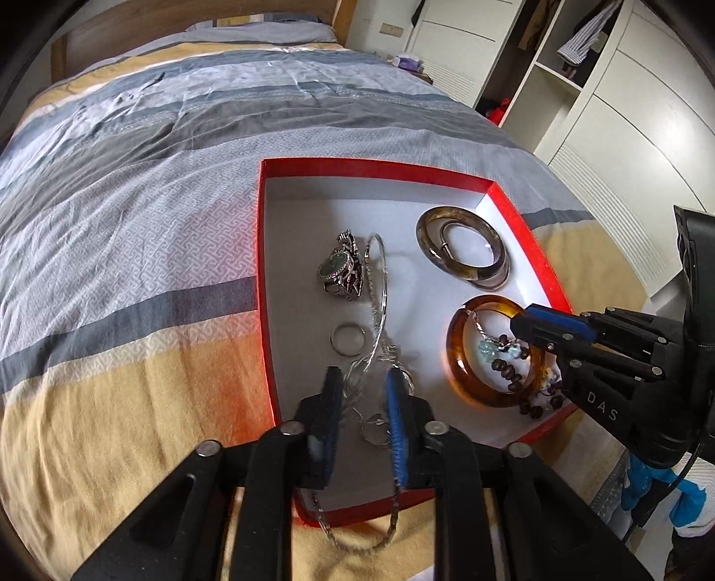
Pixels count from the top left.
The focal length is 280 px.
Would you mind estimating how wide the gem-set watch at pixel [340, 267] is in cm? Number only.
2.6
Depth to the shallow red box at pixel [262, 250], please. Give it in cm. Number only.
13.0
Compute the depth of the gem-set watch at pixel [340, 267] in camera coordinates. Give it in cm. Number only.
16.1
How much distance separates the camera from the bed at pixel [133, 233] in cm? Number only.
14.9
